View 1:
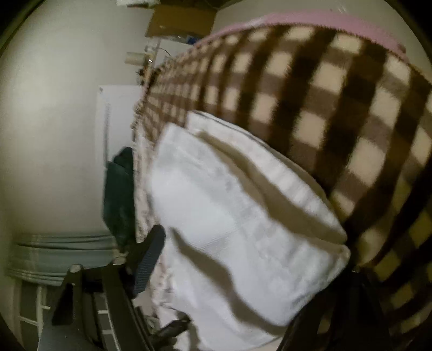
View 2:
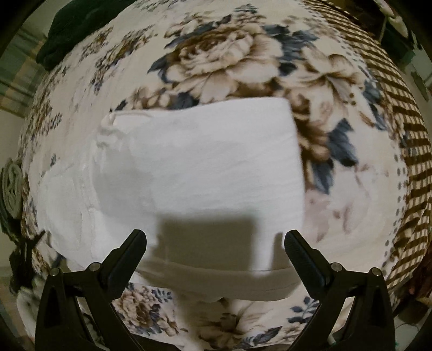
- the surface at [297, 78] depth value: 187 millimetres
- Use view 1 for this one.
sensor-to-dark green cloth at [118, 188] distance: 1565 millimetres
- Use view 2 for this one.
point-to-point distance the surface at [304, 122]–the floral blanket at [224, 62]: 156 millimetres
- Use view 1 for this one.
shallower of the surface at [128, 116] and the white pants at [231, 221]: The white pants at [231, 221]
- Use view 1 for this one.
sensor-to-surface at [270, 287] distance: 72 millimetres
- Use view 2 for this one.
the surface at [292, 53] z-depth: 191 millimetres
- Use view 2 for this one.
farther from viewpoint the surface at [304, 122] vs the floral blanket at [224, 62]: The floral blanket at [224, 62]
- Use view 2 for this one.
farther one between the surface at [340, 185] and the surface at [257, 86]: The surface at [257, 86]
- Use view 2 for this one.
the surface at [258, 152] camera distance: 152 millimetres
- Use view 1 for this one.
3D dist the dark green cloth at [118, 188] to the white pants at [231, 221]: 1794 millimetres
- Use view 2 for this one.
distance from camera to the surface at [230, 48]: 217 millimetres
